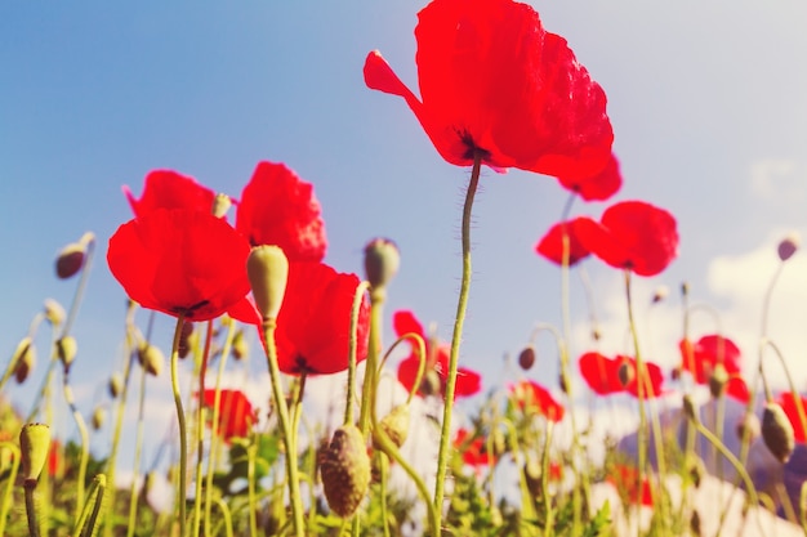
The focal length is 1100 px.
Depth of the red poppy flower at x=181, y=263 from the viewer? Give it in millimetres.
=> Roughly 416 mm.
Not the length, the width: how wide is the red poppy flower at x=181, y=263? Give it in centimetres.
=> I'd put it at 5 cm.
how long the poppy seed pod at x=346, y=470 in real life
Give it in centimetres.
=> Approximately 3 cm.
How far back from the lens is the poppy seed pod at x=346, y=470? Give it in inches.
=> I'd estimate 12 in.
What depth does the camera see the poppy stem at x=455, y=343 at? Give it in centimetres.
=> That's 35 cm.
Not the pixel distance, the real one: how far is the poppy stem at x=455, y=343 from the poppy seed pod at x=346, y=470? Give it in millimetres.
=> Around 57 mm.
